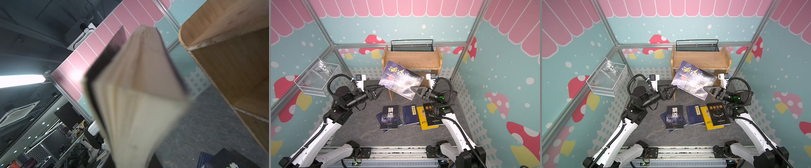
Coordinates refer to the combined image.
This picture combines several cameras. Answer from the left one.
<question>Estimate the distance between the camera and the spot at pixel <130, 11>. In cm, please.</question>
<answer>76.0</answer>
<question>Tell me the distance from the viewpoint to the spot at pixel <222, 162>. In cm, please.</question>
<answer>34.1</answer>
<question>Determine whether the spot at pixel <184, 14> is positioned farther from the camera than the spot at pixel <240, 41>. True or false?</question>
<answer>true</answer>
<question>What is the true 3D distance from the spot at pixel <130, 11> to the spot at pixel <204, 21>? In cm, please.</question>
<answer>66.4</answer>
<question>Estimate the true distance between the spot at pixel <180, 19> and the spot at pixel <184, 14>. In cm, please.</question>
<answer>5.3</answer>
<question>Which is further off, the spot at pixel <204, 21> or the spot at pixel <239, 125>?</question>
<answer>spot at pixel <239, 125></answer>
